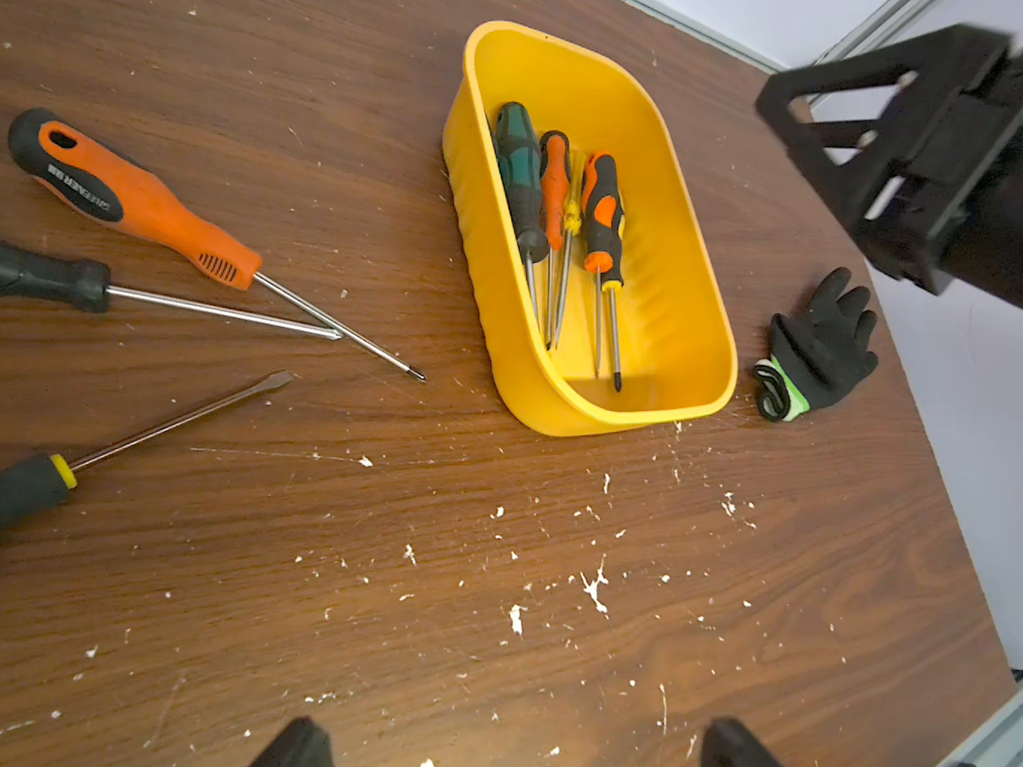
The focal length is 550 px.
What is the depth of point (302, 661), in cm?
24.4
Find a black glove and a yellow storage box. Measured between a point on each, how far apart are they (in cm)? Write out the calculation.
Black glove: at (820, 361), depth ≈ 50.7 cm
Yellow storage box: at (576, 89), depth ≈ 39.3 cm
Gap in the image plane ≈ 29.5 cm
Depth gap = 50.7 − 39.3 = 11.4 cm
Total distance = √(gap in the image plane² + depth gap²) = √(29.5² + 11.4²) = 31.6 cm
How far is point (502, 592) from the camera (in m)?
0.302
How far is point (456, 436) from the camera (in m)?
0.315
